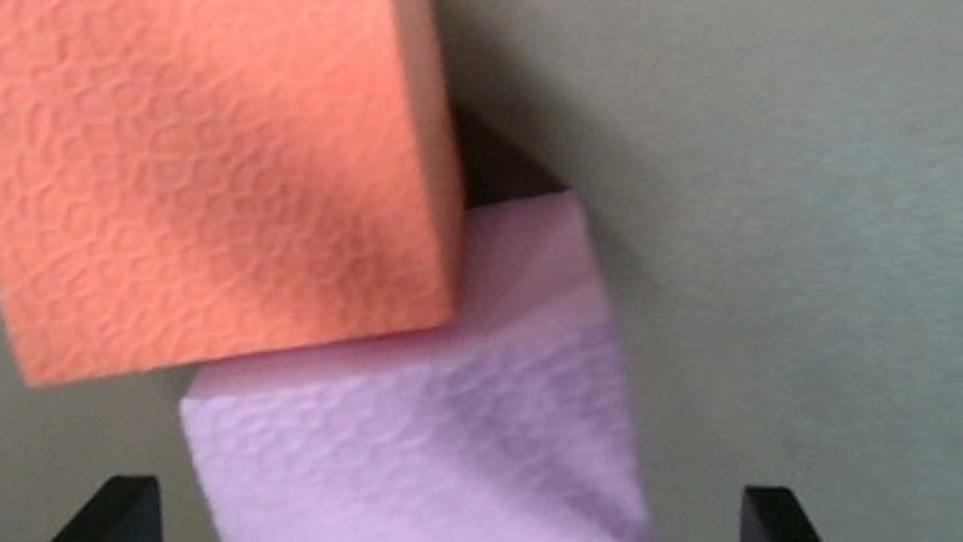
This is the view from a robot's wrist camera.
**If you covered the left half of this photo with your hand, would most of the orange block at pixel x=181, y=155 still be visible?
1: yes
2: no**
2: no

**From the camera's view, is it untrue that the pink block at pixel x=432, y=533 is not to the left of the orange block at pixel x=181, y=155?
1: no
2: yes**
1: no

